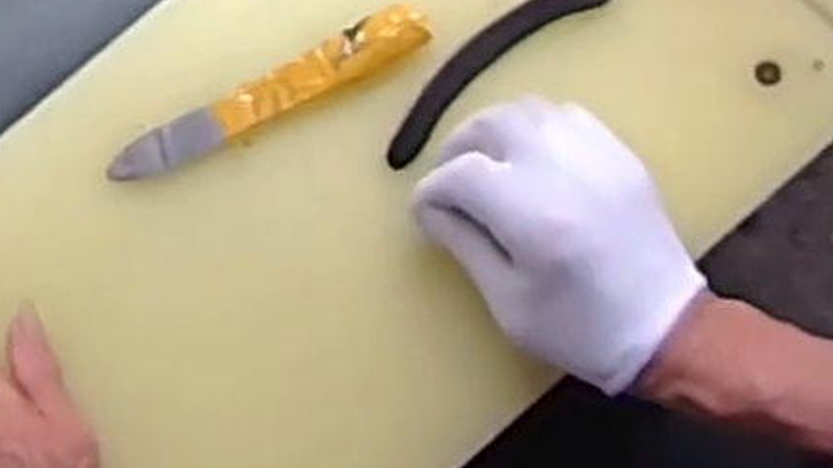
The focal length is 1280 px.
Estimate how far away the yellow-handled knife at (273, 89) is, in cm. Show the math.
Edges: (114, 181), (424, 20)
True size across the line of sight: about 17.1 cm
Size in pixels = sqrt((424 - 114)^2 + (181 - 20)^2) = 349 px
Distance from the camera = focal length * true size / size in pixels = 1280 * 17.1 / 349 = 62.7 cm
